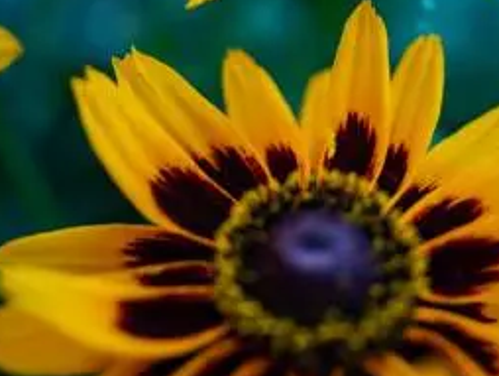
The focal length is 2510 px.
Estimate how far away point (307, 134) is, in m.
0.325
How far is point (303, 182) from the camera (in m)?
0.320
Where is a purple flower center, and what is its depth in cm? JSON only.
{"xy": [315, 266], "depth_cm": 29.9}
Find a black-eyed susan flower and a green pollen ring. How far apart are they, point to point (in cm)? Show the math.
Black-eyed susan flower: at (313, 329), depth ≈ 30.0 cm
Green pollen ring: at (334, 321), depth ≈ 30.0 cm
Gap across the image ≈ 0.3 cm
Depth gap = 30.0 - 30.0 = 0.0 cm
Straight-line distance = sqrt(gap across the image^2 + depth gap^2) = sqrt(0.3^2 + 0.0^2) = 0.3 cm
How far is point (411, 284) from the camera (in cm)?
30.7
